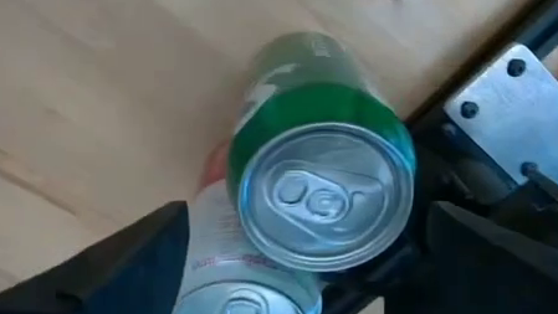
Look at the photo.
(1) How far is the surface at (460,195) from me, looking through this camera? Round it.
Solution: Around 7 in
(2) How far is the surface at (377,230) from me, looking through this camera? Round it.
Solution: Around 5 in
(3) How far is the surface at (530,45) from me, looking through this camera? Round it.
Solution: Around 8 in
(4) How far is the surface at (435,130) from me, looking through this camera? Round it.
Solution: Around 9 in
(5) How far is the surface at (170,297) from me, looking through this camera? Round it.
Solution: Around 3 in
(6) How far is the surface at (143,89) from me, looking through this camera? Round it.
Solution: Around 9 in
